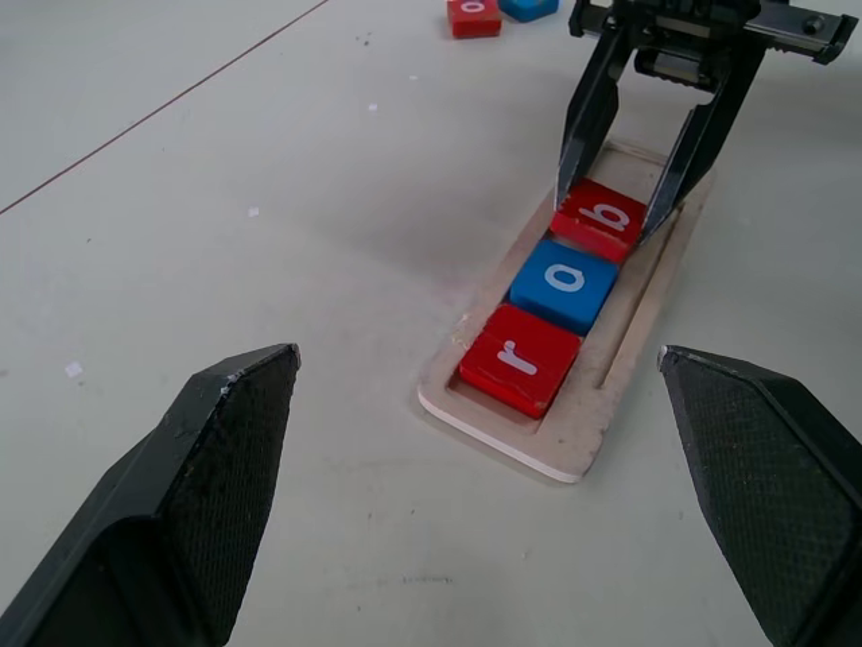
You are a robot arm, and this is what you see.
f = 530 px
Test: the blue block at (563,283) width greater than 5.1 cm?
no
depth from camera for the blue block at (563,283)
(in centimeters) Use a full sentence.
The distance from the camera to the blue block at (563,283) is 20 cm.
